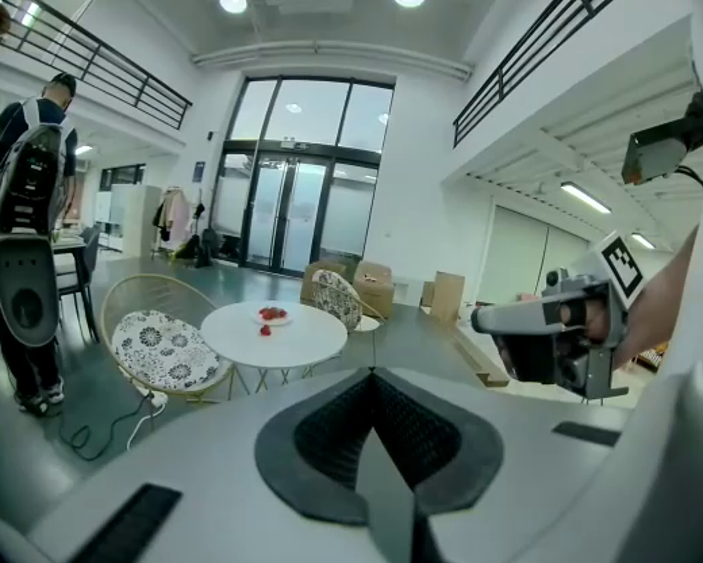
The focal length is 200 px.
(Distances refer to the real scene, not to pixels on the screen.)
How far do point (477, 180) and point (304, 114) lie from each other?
3.846 m

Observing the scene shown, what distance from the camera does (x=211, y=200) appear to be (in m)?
3.902

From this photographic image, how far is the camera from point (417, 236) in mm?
3637

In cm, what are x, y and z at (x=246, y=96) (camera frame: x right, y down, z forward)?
(-255.6, -425.3, 346.4)

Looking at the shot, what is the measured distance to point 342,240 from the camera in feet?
13.052

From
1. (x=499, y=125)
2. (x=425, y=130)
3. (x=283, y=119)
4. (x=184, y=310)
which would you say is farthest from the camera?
(x=283, y=119)

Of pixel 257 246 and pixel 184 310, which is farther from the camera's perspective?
pixel 257 246

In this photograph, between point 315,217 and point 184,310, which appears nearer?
point 184,310

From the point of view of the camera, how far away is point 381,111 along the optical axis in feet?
11.219

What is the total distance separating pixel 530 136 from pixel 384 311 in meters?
2.792

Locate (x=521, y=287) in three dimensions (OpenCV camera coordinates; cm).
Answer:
(380.9, 19.1, 375.0)

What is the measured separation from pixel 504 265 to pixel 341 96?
5067 millimetres

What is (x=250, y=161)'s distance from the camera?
3.800 m

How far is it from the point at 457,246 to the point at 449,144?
6.796 feet

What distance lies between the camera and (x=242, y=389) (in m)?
0.988

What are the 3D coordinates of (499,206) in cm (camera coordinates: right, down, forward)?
(305.6, -153.5, 344.6)

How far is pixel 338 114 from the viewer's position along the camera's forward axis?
11.398 feet

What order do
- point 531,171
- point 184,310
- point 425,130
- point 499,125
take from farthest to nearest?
point 425,130
point 531,171
point 499,125
point 184,310

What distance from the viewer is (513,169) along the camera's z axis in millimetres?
2350

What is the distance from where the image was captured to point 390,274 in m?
3.188

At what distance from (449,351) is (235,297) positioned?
9.697ft

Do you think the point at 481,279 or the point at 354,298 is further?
the point at 481,279

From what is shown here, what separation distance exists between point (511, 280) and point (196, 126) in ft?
25.783
